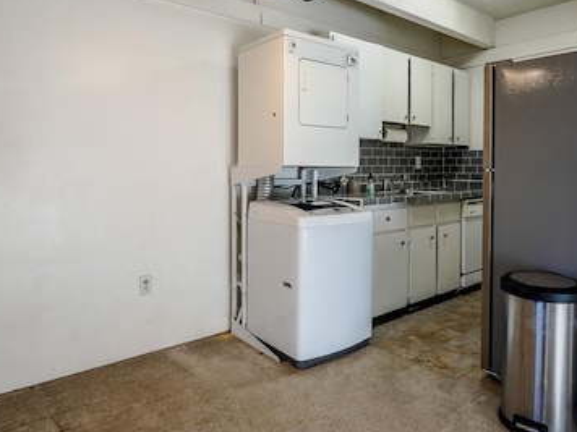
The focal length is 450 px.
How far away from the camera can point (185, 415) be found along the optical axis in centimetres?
225

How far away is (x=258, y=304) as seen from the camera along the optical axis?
9.82 feet

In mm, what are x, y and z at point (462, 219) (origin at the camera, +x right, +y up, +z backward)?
(1604, -23, -4054)

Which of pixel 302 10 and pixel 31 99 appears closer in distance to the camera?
pixel 31 99

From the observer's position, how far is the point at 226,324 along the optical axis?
3.31 metres

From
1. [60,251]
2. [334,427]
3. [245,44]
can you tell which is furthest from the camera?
[245,44]

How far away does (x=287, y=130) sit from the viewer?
2747 mm

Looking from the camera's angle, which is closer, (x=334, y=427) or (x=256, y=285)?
(x=334, y=427)

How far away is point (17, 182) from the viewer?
8.04 feet

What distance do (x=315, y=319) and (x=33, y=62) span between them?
6.89ft

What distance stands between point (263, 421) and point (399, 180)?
298 cm

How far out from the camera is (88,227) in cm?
269

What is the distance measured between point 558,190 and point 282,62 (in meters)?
1.69

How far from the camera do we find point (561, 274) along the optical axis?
211 cm

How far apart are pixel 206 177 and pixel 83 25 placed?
1.16 meters

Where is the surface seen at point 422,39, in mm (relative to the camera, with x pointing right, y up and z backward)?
(1430, 1884, -4591)

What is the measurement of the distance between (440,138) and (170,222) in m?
2.74

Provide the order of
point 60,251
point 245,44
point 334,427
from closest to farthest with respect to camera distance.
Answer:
1. point 334,427
2. point 60,251
3. point 245,44

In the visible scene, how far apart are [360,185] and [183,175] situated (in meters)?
1.64

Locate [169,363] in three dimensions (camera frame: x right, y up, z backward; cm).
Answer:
(-70, -87, -282)

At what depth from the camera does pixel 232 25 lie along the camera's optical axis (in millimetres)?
3142

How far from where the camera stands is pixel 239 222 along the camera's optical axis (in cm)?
319

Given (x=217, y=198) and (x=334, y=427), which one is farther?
(x=217, y=198)
